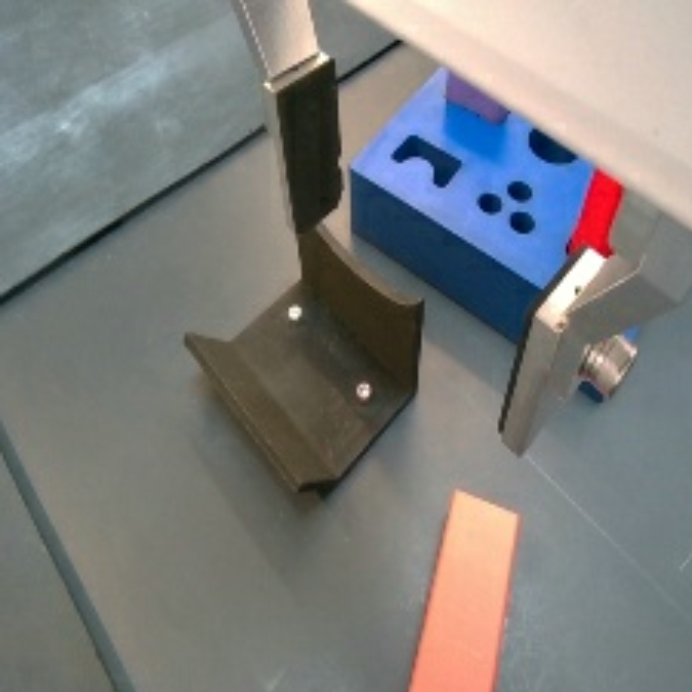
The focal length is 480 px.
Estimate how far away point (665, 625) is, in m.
0.276
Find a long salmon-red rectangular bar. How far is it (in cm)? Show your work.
Pixel: (453, 684)
Edges: (422, 638), (497, 654)
Apparent size = √((497 − 422)² + (654 − 638)²) = 77 px
Physical size ≈ 3.9 cm
Depth = focal length × physical size / apparent size = 480 × 3.9 / 77 = 24.3 cm
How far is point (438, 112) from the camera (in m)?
0.409
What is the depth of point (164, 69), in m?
0.429
